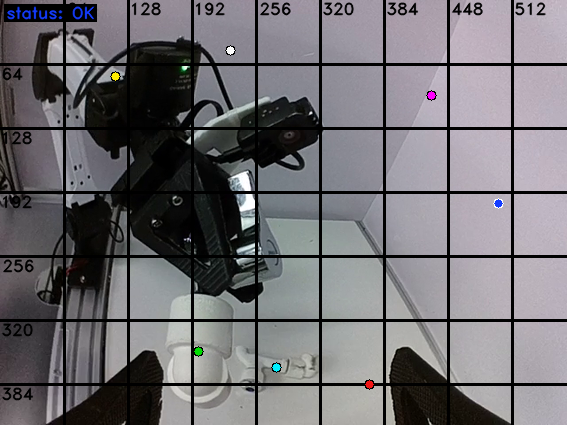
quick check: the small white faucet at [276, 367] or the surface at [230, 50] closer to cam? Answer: The small white faucet at [276, 367].
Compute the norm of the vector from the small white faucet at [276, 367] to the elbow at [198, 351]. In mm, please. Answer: Roughly 412 mm.
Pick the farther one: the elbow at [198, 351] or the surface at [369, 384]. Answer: The surface at [369, 384].
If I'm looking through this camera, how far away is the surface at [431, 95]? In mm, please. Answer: Roughly 745 mm.
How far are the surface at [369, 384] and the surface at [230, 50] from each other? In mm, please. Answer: Roughly 739 mm.
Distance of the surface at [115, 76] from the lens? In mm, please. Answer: Roughly 292 mm.
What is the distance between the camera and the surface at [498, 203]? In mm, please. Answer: Roughly 554 mm.
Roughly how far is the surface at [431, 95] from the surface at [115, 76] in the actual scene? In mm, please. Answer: Roughly 789 mm.
